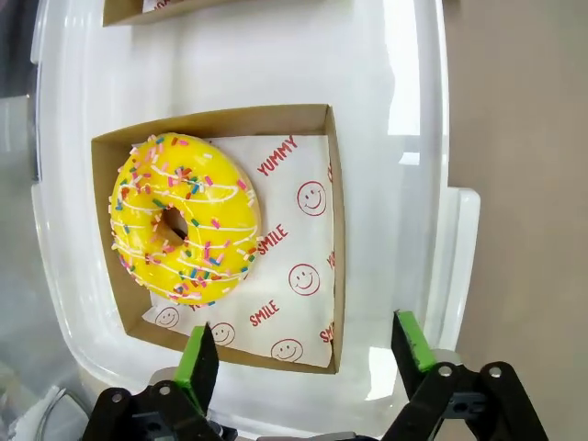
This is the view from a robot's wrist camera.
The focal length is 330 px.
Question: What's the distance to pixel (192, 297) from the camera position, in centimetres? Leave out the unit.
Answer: 16.8

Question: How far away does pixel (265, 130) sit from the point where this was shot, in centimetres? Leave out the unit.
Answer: 16.3

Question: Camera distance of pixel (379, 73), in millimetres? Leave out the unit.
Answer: 149

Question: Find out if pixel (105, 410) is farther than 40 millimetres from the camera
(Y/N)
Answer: Y.

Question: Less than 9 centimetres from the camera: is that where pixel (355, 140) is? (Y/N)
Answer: N.

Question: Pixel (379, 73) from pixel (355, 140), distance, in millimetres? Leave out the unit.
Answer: 36

